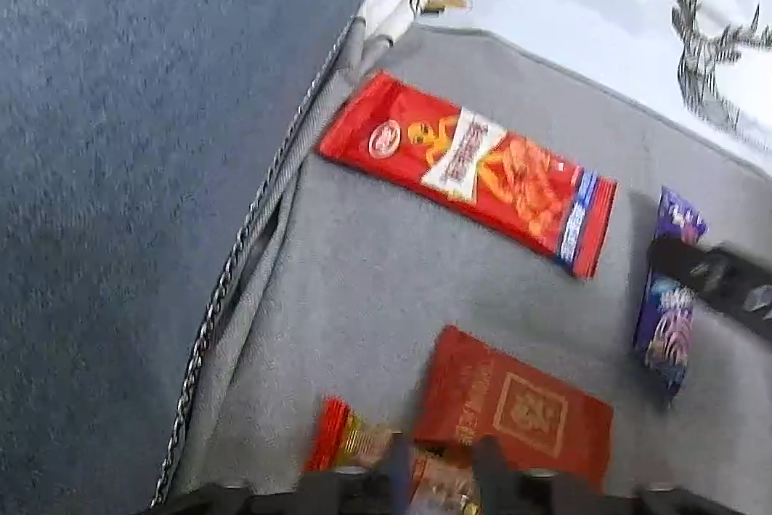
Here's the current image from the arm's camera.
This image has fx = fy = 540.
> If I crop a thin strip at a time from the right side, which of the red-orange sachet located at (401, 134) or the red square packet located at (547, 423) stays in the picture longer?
the red-orange sachet
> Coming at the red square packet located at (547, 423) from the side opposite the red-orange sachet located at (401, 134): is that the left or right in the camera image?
right
